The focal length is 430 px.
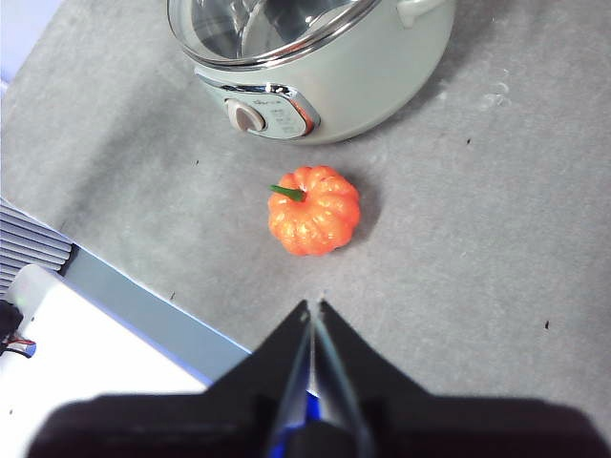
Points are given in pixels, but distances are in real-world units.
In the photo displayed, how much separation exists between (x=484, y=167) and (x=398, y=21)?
14.0 centimetres

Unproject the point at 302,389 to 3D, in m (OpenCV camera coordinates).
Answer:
(-0.003, 0.041, 0.108)

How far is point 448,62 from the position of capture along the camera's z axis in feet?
1.378

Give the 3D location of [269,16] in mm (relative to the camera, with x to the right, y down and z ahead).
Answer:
(-48, -235, 482)

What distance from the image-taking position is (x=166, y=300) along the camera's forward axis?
0.456 metres

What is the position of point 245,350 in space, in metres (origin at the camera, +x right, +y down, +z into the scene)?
(-0.063, 0.116, 0.405)

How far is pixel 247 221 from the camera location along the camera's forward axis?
1.478ft

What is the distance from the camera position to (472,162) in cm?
37.6

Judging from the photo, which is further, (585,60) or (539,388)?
(585,60)

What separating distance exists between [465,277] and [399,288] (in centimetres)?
5.4

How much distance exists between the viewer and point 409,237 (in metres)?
0.376

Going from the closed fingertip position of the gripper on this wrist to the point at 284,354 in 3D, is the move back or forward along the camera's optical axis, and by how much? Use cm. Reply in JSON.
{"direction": "back", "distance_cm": 4.1}

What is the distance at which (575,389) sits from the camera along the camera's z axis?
0.294 meters

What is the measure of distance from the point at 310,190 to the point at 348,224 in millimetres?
45

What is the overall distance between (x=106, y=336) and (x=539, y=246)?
431 mm

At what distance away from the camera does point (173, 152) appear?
52.8cm

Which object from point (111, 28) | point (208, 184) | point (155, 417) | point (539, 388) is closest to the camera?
point (155, 417)

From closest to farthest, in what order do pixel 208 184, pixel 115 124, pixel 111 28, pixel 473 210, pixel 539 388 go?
1. pixel 539 388
2. pixel 473 210
3. pixel 208 184
4. pixel 115 124
5. pixel 111 28

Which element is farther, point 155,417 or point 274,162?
point 274,162

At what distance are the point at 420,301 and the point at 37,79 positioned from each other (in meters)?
0.714

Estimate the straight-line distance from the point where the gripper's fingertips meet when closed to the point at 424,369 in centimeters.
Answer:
23.5

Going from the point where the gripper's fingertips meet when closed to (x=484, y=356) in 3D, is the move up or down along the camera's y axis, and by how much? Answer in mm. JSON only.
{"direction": "down", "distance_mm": 70}

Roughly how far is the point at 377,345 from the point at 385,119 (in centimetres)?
21.7

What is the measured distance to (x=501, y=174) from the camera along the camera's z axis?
14.28 inches

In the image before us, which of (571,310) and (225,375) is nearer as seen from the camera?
(225,375)

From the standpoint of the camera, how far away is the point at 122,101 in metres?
0.600

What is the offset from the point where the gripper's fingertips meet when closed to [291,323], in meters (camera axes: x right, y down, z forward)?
(-0.005, -0.001, -0.024)
